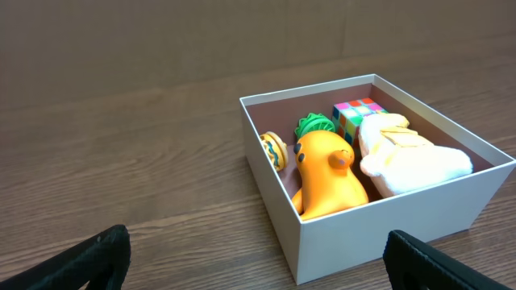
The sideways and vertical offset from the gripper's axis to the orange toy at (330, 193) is 0.065 m to the right and 0.068 m down.
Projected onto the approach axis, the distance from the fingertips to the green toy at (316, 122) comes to 0.249 m.
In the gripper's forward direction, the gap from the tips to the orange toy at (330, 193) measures 0.120 m.
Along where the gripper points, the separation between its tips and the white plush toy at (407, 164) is 0.138 m.
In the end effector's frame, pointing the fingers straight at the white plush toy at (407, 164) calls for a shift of 0.138 m to the right and 0.049 m down.
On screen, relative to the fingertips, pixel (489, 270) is lower.
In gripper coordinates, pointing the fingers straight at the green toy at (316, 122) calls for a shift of 0.075 m to the right and 0.050 m down.
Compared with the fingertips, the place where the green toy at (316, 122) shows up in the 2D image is higher.
